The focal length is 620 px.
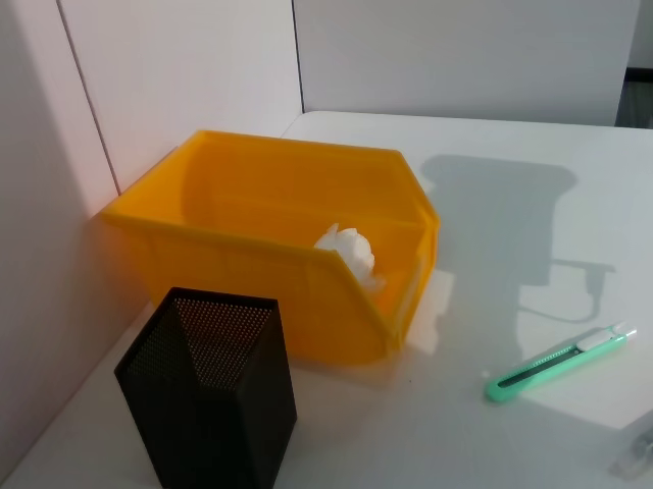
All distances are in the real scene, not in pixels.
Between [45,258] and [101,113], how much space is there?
4.45 inches

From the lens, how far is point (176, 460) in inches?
14.46

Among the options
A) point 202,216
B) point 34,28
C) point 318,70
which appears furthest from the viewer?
point 318,70

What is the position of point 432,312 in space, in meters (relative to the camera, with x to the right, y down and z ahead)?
(0.091, 0.053, 0.503)

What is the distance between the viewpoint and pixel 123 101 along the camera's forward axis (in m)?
0.478

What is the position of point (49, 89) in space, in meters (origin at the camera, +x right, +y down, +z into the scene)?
(-0.174, -0.102, 0.405)

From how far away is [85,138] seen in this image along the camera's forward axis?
0.443m

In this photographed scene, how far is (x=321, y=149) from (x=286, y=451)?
0.753 ft

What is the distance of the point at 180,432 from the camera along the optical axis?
348 millimetres

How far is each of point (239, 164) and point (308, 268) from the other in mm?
165

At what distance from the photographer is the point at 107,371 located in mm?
483

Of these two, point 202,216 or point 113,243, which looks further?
point 202,216

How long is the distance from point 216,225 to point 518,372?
286 mm

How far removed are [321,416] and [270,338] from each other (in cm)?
10.4

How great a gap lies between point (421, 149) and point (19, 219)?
1.509 feet

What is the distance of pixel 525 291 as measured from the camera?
51.3 cm

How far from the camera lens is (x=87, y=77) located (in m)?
0.437

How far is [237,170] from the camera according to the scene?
530 mm

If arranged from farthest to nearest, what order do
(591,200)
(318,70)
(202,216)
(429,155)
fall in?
(318,70) > (429,155) > (591,200) > (202,216)

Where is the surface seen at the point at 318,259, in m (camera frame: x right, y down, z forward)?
(-0.001, 0.008, 0.389)

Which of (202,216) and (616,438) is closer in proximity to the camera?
(616,438)

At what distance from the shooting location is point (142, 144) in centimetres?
50.6
